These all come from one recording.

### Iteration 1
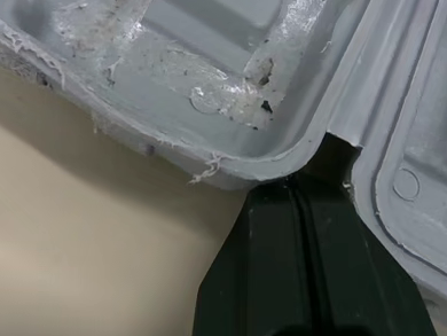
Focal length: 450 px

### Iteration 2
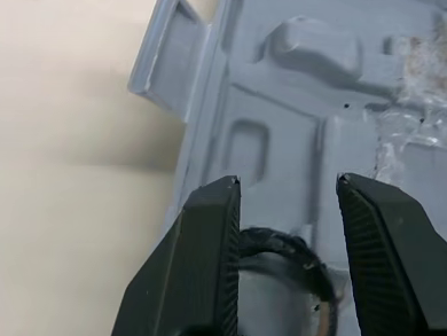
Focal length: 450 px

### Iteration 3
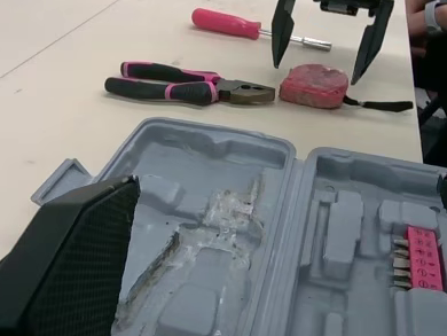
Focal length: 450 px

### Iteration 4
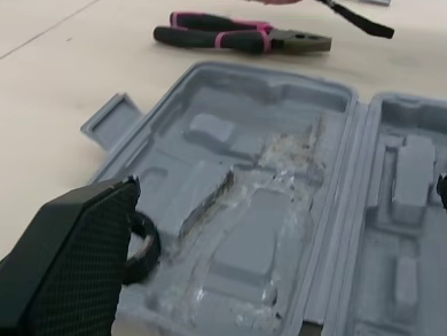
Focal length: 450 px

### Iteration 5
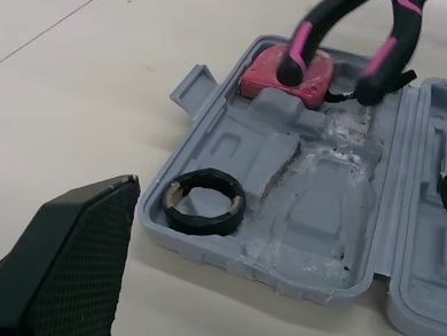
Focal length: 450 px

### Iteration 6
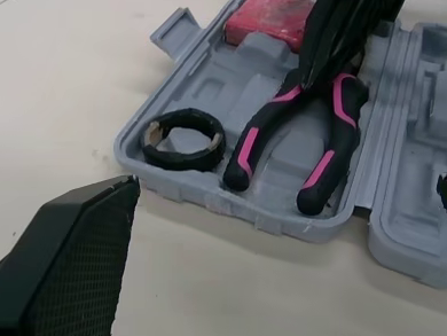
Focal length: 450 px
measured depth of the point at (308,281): 196 millimetres
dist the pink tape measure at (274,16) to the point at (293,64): 43 millimetres
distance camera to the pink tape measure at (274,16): 302 millimetres
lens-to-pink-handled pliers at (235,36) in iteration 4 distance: 380 millimetres
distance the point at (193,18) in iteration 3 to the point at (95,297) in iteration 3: 517 millimetres
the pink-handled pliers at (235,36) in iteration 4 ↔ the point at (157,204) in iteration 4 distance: 201 millimetres
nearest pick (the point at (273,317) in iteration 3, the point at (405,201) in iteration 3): The point at (273,317) in iteration 3
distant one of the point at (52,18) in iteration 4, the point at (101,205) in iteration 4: The point at (52,18) in iteration 4
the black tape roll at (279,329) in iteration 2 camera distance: 126 millimetres
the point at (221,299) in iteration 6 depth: 191 millimetres
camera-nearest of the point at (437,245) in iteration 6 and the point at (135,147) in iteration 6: The point at (437,245) in iteration 6
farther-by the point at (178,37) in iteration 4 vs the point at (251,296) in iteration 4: 195 millimetres
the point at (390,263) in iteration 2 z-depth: 66 millimetres
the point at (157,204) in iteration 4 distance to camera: 233 millimetres
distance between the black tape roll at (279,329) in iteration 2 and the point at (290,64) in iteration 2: 91 millimetres
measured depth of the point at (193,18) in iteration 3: 553 millimetres
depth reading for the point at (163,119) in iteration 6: 245 millimetres
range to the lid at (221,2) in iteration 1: 107 millimetres
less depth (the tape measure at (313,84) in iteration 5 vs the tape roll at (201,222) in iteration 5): The tape roll
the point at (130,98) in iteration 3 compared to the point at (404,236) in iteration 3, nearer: The point at (404,236) in iteration 3
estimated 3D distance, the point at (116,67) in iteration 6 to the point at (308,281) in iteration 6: 190 millimetres
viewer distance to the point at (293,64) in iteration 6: 283 millimetres
